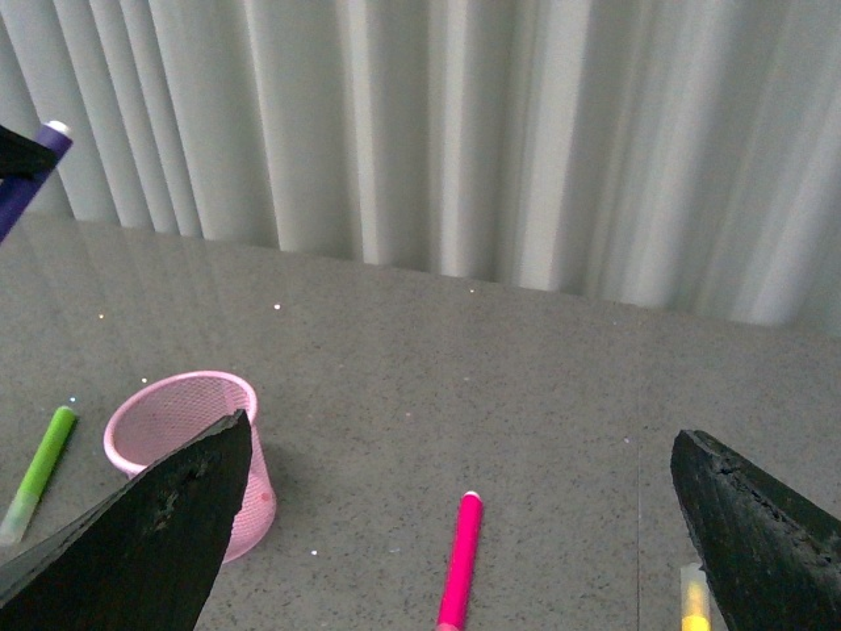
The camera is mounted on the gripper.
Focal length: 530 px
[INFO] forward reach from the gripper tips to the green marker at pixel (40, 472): 21 centimetres
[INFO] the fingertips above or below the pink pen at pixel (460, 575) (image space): Above
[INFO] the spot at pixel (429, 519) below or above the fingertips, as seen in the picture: Below
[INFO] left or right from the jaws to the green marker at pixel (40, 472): Left
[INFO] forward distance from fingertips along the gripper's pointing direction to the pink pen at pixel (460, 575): 13 centimetres
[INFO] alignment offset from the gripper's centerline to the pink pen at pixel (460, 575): 2 centimetres right and 24 centimetres down
